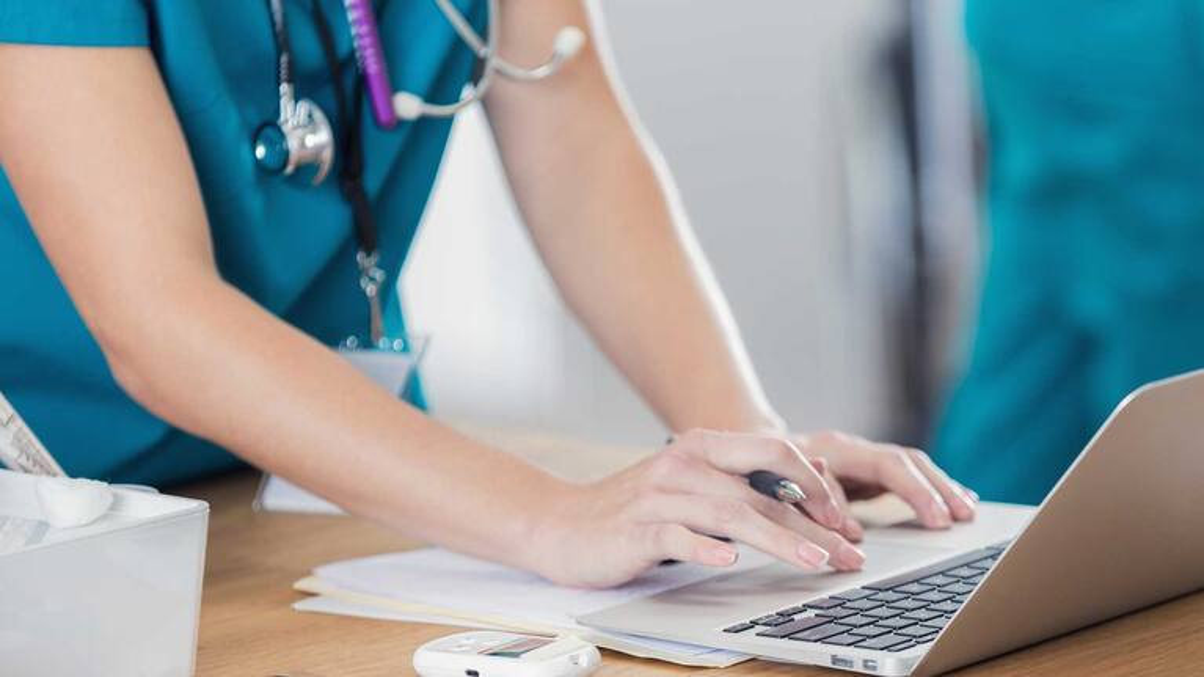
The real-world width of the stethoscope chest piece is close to 0.05 m.
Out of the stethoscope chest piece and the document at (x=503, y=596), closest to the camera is the document.
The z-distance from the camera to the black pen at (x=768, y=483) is 1.49 m.
